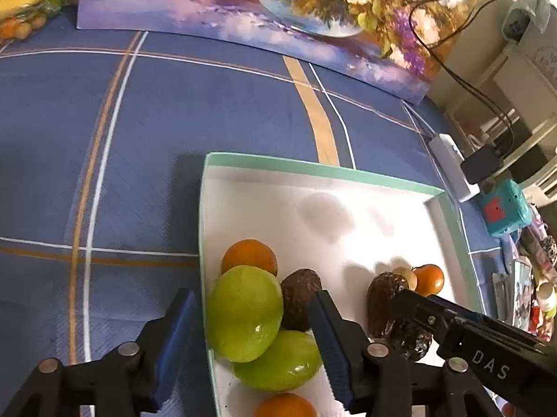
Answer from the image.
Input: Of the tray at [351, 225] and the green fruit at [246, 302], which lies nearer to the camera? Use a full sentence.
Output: From the camera's viewpoint, the closer of the tray at [351, 225] and the green fruit at [246, 302] is the green fruit.
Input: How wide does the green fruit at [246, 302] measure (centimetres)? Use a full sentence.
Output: Width-wise, the green fruit at [246, 302] comes in at 3.8cm.
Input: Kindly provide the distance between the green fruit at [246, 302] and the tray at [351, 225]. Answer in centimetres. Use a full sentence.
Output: Between the green fruit at [246, 302] and the tray at [351, 225], the distance is 15.2cm.
